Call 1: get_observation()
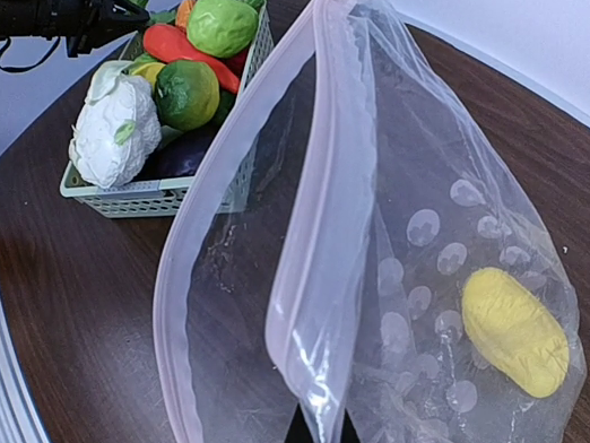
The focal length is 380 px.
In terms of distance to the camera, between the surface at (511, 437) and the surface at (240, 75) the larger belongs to the surface at (240, 75).
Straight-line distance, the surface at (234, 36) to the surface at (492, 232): thirty-three centimetres.
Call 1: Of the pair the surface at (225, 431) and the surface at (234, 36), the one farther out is the surface at (234, 36).
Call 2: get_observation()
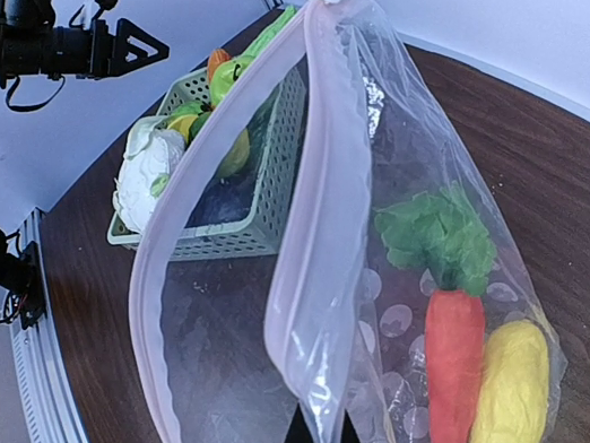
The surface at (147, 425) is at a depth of thirty-seven centimetres.
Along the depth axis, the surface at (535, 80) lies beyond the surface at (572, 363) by sixteen centimetres.
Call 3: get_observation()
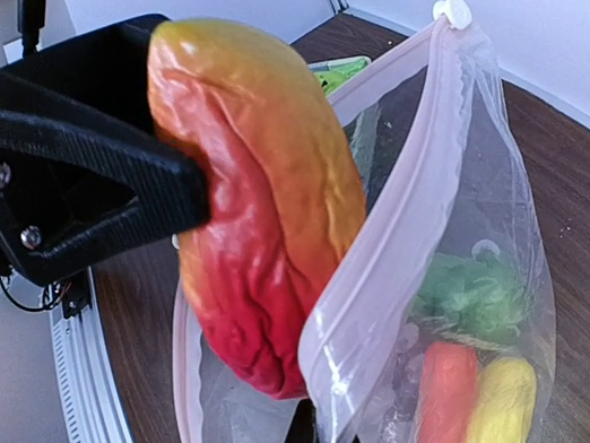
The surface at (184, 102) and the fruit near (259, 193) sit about two centimetres from each other.
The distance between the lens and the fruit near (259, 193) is seven centimetres.
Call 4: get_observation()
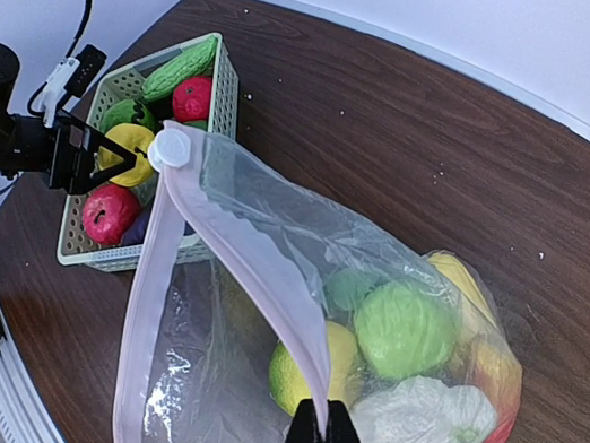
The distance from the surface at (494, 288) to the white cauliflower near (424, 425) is eighteen centimetres.
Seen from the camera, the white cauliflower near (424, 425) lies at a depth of twenty centimetres.
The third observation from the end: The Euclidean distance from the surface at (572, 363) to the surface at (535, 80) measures thirty-five centimetres.
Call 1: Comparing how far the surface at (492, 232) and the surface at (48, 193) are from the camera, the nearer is the surface at (492, 232).
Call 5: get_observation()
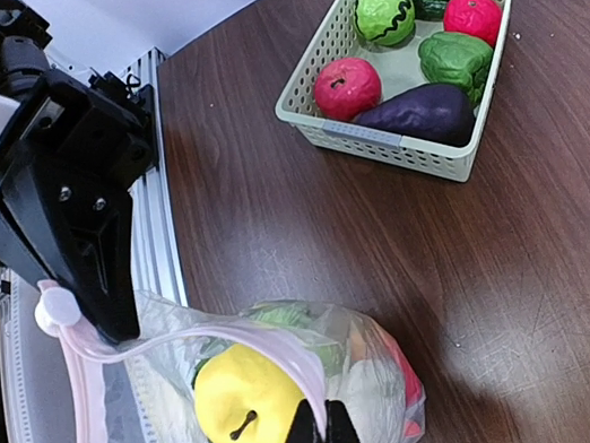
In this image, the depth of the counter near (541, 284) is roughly thirty centimetres.
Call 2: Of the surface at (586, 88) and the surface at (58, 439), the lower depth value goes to the surface at (586, 88).
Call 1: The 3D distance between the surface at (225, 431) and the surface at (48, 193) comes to forty-three centimetres.
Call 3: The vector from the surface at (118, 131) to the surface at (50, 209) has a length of five centimetres.
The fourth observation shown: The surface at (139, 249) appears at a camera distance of thirty-six centimetres.
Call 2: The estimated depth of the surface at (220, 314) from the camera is forty-one centimetres.
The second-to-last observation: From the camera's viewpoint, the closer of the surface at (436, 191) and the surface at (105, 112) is the surface at (436, 191).
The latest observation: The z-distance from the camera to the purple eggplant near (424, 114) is thirty-three centimetres.
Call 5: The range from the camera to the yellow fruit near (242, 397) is nineteen centimetres.
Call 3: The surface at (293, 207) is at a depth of eight centimetres.
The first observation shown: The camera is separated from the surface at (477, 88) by forty centimetres.
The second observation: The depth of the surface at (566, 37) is thirty-one centimetres.
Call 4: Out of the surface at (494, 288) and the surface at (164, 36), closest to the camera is the surface at (494, 288).
